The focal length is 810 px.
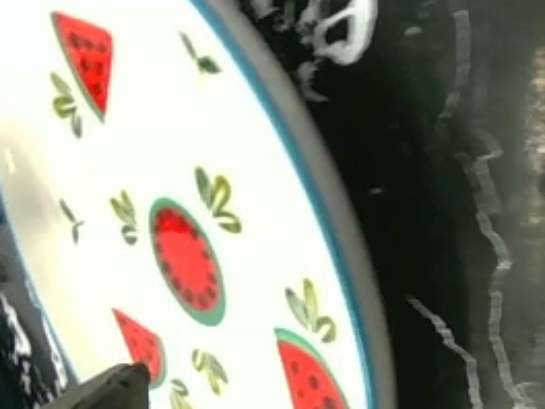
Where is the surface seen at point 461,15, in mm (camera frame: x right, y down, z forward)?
(34, -34, 147)

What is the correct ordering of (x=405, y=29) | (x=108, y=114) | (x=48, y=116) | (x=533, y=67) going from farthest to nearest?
(x=48, y=116)
(x=108, y=114)
(x=405, y=29)
(x=533, y=67)

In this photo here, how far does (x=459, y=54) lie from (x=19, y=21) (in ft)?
0.521

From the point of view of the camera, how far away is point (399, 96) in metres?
0.166

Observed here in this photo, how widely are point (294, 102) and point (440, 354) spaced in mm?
66

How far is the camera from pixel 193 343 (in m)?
0.270

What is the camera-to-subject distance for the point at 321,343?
0.202 m

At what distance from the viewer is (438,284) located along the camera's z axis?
0.175 metres

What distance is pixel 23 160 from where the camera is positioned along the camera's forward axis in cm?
31.7

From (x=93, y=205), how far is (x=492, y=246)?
0.171m

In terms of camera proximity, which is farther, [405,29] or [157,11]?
[157,11]

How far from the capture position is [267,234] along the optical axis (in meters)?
0.208

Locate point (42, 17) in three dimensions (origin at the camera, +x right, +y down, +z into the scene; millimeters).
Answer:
(-66, -54, 251)

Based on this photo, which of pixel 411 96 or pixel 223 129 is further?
pixel 223 129

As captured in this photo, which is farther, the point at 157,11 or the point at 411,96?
the point at 157,11

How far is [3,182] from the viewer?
1.089ft

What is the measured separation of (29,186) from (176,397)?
0.326ft

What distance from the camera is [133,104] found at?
24.0 centimetres

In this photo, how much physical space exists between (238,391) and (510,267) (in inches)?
4.86

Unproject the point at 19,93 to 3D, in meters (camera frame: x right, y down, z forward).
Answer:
(-0.084, -0.037, 0.290)

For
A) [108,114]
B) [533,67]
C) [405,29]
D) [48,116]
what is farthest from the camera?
[48,116]

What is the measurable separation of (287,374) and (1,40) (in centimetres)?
14.2

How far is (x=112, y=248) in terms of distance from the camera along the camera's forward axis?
294mm
